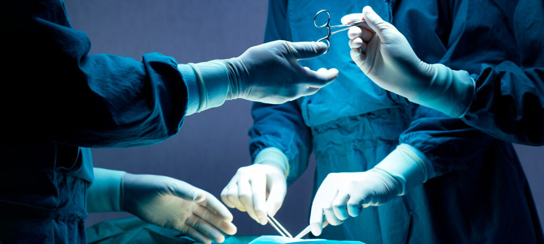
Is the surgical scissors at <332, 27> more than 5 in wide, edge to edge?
Nope.

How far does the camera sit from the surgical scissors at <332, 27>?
37.1 in from the camera.

